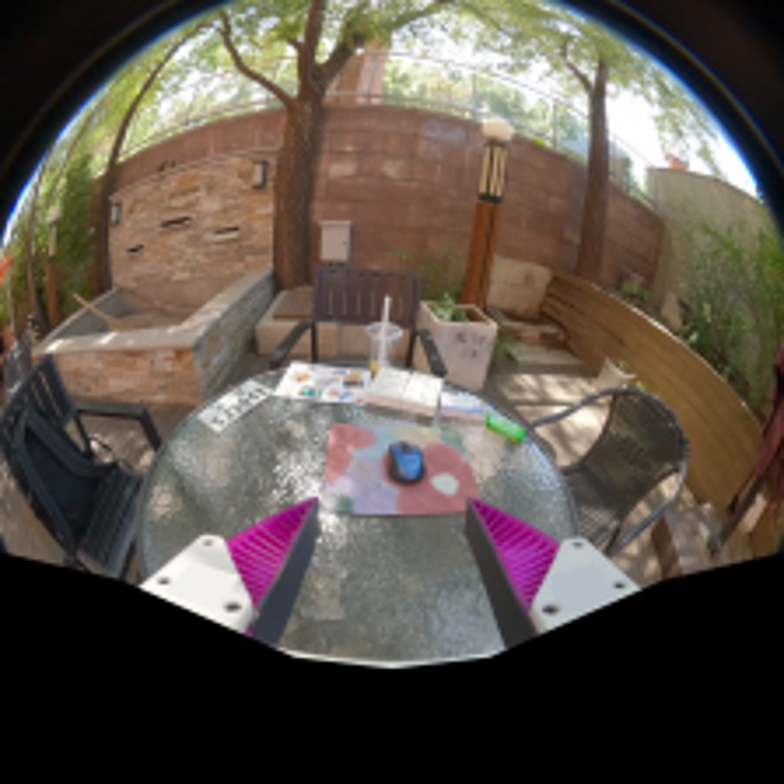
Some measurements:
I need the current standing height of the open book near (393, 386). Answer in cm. 3
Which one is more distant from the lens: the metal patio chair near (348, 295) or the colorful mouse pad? metal patio chair
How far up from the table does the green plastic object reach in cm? 2
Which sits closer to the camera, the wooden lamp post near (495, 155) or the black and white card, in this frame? black and white card
